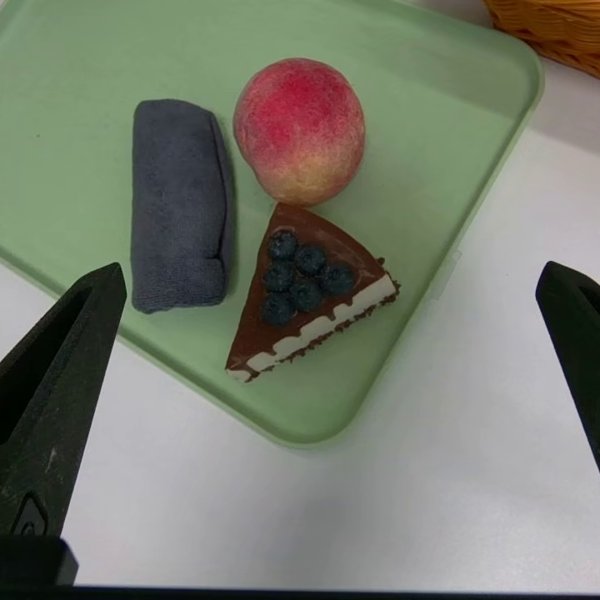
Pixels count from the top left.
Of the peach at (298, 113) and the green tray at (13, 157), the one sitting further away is the green tray.
